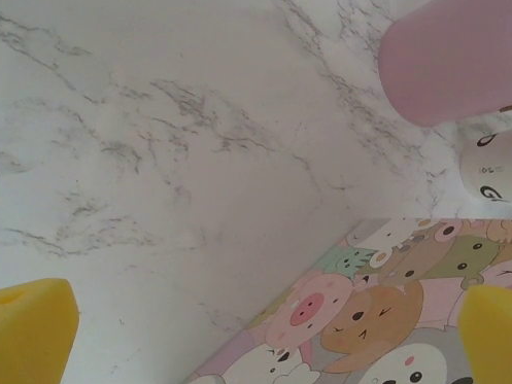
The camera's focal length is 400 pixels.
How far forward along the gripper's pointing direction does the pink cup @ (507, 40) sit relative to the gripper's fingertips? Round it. The pink cup @ (507, 40) is 0.21 m ahead.
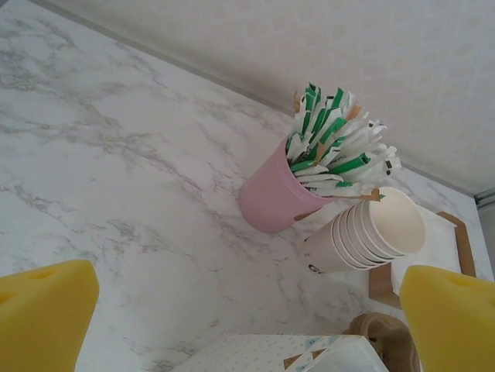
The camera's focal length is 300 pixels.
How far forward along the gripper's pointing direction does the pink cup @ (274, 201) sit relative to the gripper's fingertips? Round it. The pink cup @ (274, 201) is 0.29 m ahead.
